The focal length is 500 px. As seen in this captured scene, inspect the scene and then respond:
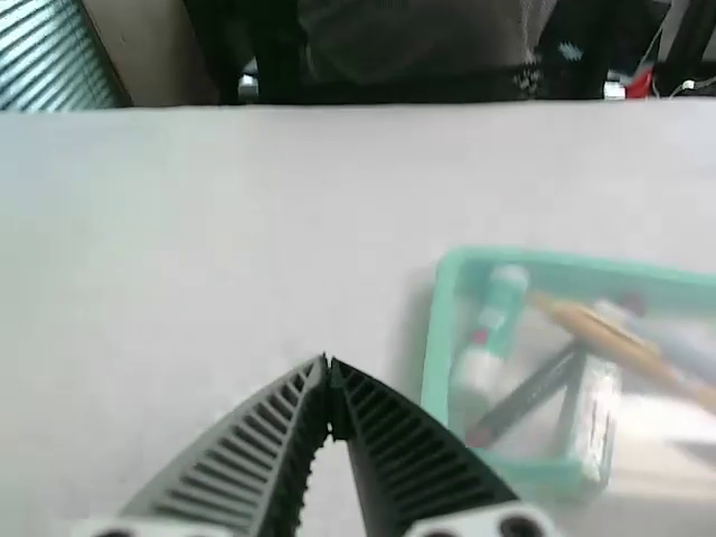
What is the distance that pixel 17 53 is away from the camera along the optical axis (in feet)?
2.40

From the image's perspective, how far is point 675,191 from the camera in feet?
1.11

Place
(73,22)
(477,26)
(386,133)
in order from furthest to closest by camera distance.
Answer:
(73,22)
(477,26)
(386,133)

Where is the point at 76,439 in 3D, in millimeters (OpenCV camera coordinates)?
(-119, 72, 214)

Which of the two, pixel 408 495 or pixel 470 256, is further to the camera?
pixel 470 256

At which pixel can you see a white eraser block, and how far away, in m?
[593, 414], 0.218 m

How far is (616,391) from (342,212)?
18.5 centimetres

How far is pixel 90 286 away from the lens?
280 mm

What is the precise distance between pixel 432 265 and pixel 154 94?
3.071 feet

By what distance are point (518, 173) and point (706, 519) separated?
0.764 feet

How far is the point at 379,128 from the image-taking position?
0.40 m

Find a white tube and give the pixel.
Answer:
(490, 330)

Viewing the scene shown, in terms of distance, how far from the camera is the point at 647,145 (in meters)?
0.38

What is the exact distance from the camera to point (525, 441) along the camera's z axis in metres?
0.21

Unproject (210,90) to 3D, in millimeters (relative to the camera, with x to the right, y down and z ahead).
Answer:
(-384, -461, 1312)

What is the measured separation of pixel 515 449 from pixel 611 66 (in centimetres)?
56.1

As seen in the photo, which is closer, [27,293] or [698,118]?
[27,293]

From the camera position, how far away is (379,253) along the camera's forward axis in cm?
29.7

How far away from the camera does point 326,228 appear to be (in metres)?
0.31

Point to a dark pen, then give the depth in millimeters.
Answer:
[530,392], 228 millimeters
